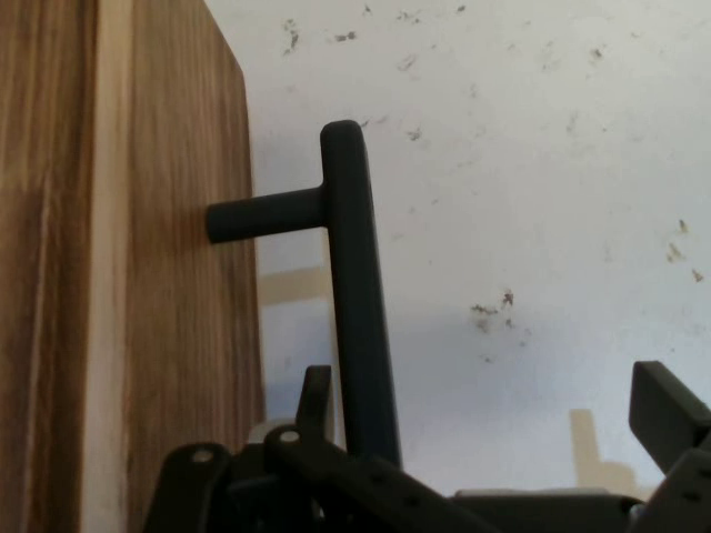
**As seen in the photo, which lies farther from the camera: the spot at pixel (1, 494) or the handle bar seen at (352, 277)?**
handle bar seen at (352, 277)

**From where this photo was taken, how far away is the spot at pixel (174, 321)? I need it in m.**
0.188

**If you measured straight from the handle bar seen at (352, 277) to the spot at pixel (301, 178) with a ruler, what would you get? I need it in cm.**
10.9

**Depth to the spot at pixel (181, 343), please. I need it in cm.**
19.0

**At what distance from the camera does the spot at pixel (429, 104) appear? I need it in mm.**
301

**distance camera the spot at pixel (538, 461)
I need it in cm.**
24.4

